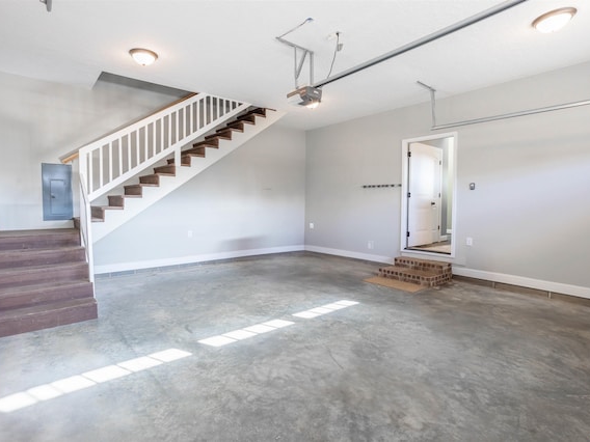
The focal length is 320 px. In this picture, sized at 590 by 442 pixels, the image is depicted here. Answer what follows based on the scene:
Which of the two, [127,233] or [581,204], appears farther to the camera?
[127,233]

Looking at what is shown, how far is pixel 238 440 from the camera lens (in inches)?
65.3

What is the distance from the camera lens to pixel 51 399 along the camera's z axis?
1.97 m

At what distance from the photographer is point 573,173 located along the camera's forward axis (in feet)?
13.3

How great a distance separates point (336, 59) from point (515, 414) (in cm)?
370

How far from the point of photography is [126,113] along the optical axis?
17.6ft

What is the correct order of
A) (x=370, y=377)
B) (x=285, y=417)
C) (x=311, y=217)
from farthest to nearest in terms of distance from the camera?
1. (x=311, y=217)
2. (x=370, y=377)
3. (x=285, y=417)

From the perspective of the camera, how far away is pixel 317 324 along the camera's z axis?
327 centimetres

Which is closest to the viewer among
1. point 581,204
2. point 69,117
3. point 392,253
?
point 581,204

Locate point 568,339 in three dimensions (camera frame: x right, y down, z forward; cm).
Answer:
(249, 108, 296)

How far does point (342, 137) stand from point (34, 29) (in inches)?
208

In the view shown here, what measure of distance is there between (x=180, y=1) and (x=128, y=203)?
9.03 feet

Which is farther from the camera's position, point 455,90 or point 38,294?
point 455,90

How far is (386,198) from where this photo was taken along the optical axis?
6.20m

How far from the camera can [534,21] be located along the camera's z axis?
3.02 metres

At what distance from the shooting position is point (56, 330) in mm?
3058

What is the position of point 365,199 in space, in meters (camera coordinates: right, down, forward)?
(1.44, -0.44, 6.59)

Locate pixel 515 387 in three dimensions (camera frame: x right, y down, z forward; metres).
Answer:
(1.49, 1.13, 2.19)

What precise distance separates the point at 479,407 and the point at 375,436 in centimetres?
75

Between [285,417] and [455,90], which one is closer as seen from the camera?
[285,417]

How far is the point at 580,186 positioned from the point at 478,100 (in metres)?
1.81

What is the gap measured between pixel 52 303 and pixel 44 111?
3.10 metres

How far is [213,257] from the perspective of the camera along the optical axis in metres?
6.41
